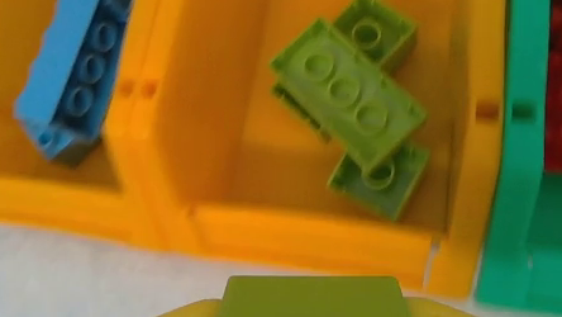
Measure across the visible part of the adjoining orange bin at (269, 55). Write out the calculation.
True size ≈ 12.8 cm
Opposite edges: (126, 49), (502, 66)
Apparent size = √((502 - 126)² + (66 - 49)²) = 376 px
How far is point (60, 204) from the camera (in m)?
0.213
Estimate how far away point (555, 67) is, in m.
0.195
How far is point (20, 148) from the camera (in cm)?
25.4
